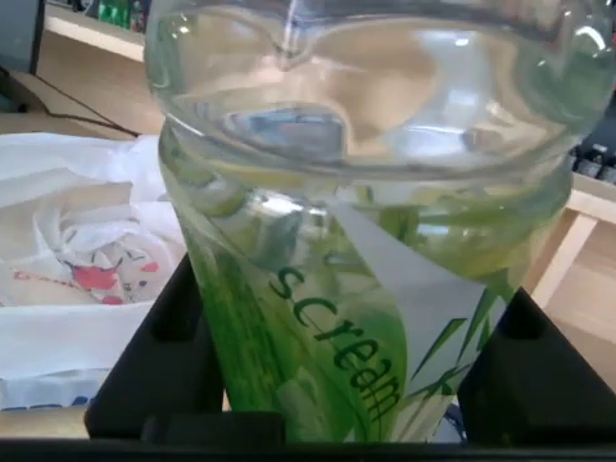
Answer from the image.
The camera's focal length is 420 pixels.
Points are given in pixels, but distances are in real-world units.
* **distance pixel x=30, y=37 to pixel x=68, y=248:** 13 inches
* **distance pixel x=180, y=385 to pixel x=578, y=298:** 21 inches
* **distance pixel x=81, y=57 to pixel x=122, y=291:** 19 inches
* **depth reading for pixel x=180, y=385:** 3 inches
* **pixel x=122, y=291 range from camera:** 14 inches
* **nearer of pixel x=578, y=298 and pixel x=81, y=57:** Pixel x=578, y=298
